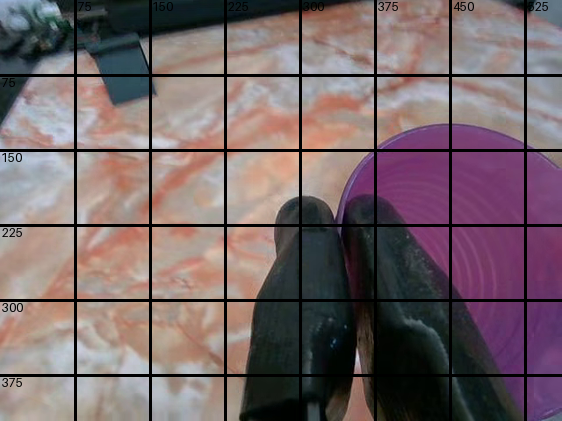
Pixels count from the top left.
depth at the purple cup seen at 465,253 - 13.3cm
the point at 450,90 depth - 46.8cm
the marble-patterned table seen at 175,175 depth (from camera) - 39.1cm
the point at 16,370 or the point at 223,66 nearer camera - The point at 16,370
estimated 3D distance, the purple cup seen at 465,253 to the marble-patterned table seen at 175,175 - 32.4cm
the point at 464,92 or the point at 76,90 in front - The point at 464,92
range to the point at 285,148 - 40.7cm
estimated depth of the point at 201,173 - 38.9cm
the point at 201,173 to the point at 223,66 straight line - 26.3cm
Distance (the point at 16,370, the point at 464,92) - 55.7cm
